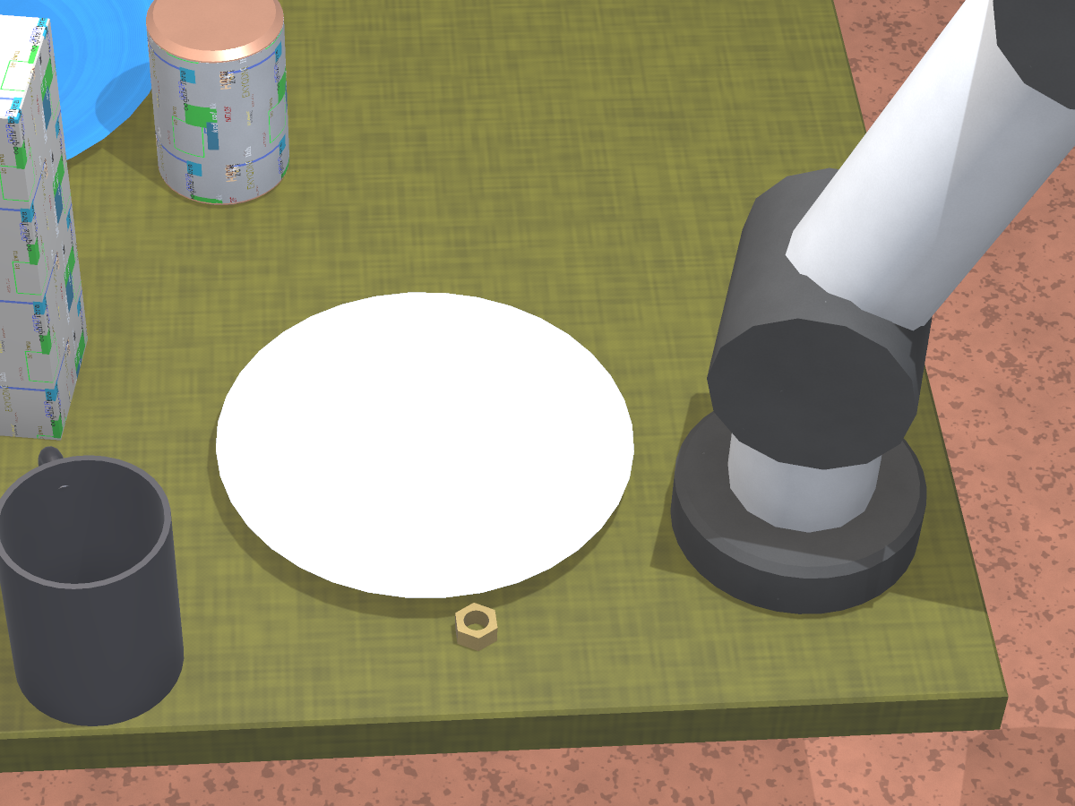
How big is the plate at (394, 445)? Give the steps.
Actual size ≈ 21.1 cm
Edge pixels: (216, 445), (632, 445)
Size in pixels = 632 - 216 = 416 px
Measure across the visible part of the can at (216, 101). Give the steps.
Actual size ≈ 7.3 cm
Edge pixels: (153, 104), (287, 98)
Size in pixels = sqrt((287 - 153)^2 + (104 - 98)^2) = 134 px
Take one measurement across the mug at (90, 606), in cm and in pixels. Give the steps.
Actual size ≈ 12.6 cm
Edge pixels: (77, 456), (102, 724)
Size in pixels = sqrt((102 - 77)^2 + (724 - 456)^2) = 269 px
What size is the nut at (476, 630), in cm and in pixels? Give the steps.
Actual size ≈ 2.3 cm
Edge pixels: (476, 604), (476, 649)
Size in pixels = 649 - 604 = 45 px
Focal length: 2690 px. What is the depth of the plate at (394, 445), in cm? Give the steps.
Depth = focal length * actual size / size in pixels = 2690 * 21.1 / 416 = 136.4 cm
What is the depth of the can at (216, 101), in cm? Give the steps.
Depth = focal length * actual size / size in pixels = 2690 * 7.3 / 134 = 146.5 cm
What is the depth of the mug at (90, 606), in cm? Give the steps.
Depth = focal length * actual size / size in pixels = 2690 * 12.6 / 269 = 126.0 cm
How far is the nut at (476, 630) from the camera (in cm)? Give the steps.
Depth = focal length * actual size / size in pixels = 2690 * 2.3 / 45 = 137.5 cm
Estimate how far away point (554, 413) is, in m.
1.394
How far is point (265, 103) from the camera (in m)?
1.464
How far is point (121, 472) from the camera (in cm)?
123.7
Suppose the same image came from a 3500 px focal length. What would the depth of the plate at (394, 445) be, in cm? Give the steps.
Depth = focal length * actual size / size in pixels = 3500 * 21.1 / 416 = 177.5 cm
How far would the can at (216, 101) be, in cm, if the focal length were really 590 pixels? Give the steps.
Depth = focal length * actual size / size in pixels = 590 * 7.3 / 134 = 32.1 cm
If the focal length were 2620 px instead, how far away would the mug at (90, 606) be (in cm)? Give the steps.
Depth = focal length * actual size / size in pixels = 2620 * 12.6 / 269 = 122.7 cm
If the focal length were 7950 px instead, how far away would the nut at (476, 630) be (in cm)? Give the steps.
Depth = focal length * actual size / size in pixels = 7950 * 2.3 / 45 = 406.3 cm
